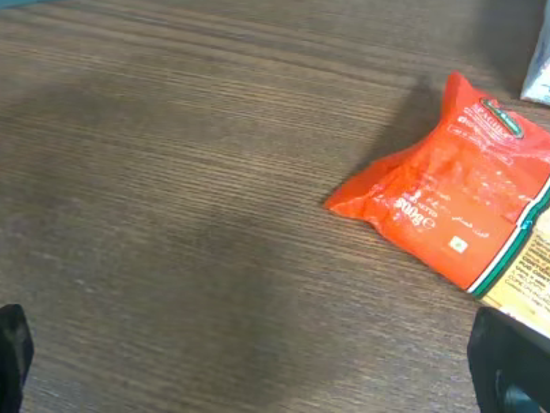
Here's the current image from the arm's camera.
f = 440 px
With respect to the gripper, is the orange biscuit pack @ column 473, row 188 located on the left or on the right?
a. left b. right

b

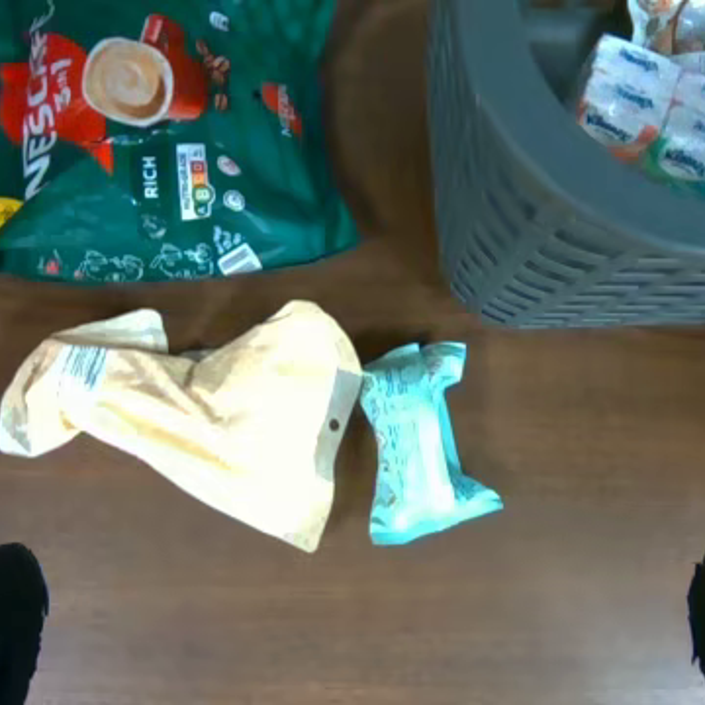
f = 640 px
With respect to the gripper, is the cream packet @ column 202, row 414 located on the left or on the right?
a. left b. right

a

